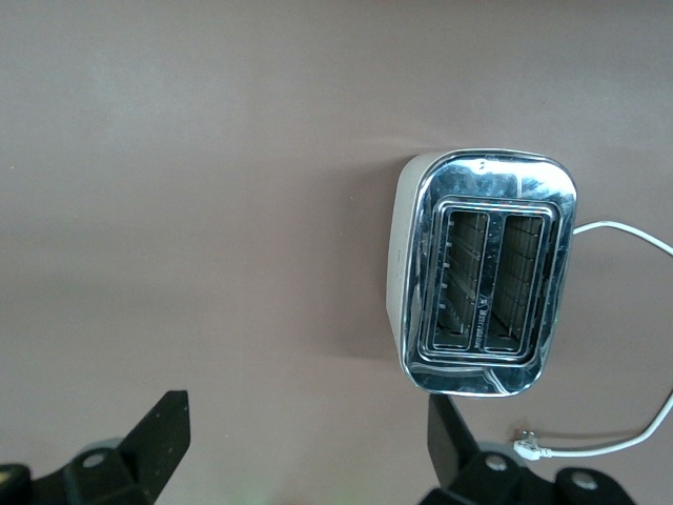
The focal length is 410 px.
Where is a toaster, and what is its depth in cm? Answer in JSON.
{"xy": [484, 274], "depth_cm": 39.3}
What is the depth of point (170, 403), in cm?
13.9
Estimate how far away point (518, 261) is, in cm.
42.0
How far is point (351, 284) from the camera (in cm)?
58.3
